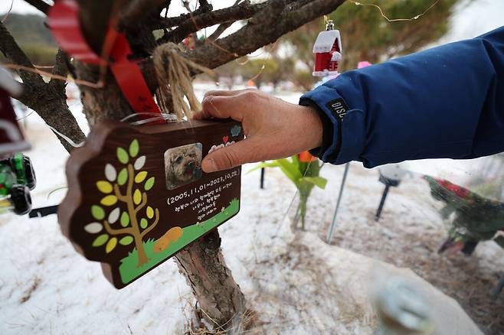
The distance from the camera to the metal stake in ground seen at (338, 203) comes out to 0.859m.
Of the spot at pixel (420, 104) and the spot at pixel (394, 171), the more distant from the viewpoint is the spot at pixel (394, 171).
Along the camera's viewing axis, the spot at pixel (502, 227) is 0.713m out.
